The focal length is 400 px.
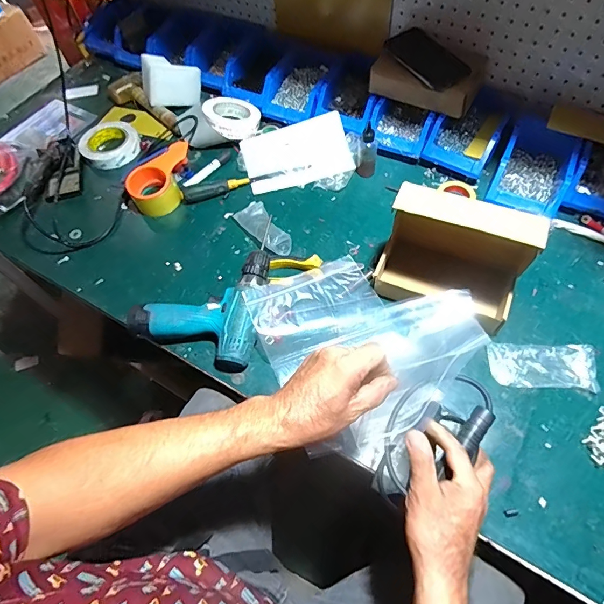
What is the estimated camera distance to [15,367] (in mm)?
1394

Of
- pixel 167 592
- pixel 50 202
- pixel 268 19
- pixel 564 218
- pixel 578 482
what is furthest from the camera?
pixel 268 19

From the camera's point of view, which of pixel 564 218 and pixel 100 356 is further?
pixel 100 356

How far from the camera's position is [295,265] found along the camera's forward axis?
680 millimetres

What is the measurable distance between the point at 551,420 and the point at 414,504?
0.910ft

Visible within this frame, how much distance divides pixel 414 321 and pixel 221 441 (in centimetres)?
34.5

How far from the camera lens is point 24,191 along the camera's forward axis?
2.561ft

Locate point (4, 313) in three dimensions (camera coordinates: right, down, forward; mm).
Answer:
(-1076, 38, 1480)

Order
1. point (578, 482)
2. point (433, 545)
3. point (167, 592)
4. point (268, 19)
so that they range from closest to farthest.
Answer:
point (167, 592) < point (433, 545) < point (578, 482) < point (268, 19)

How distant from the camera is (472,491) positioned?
38.9 cm

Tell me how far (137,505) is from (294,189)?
0.603m

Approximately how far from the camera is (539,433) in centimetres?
53.8

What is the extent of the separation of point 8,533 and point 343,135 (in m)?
0.774

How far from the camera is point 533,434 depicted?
53.8 cm

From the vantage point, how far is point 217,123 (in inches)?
32.09

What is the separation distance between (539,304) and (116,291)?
0.694m

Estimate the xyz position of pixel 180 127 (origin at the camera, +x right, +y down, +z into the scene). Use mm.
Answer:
(-254, -367, 841)

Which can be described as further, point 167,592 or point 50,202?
point 50,202

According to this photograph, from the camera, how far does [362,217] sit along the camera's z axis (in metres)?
0.747

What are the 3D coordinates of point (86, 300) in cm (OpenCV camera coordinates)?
(-36.4, -0.4, 69.0)

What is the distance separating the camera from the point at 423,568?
35.9cm

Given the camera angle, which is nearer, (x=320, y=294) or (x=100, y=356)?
(x=320, y=294)

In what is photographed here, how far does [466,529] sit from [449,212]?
369mm
